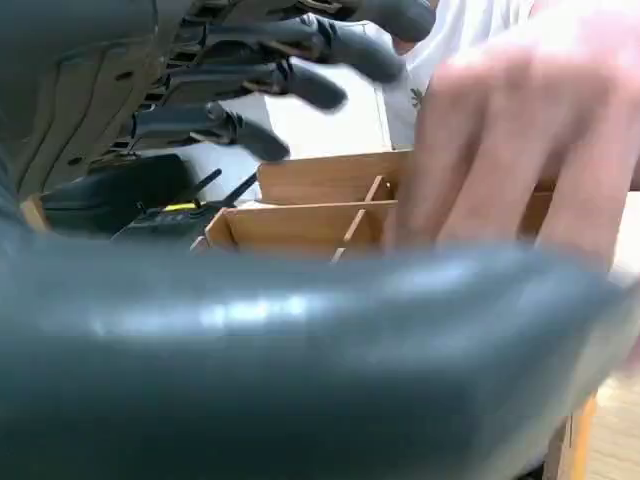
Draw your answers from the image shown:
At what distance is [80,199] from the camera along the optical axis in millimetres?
744

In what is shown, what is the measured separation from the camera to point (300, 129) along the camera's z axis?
19.04 inches

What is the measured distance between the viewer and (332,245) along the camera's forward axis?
0.790 ft

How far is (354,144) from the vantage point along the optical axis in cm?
56.0

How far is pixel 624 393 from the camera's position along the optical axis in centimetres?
22.9

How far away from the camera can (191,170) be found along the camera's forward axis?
0.861 metres

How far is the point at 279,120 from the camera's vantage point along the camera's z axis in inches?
18.06

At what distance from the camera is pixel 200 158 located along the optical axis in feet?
2.730

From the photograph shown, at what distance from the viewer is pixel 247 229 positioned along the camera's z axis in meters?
0.272
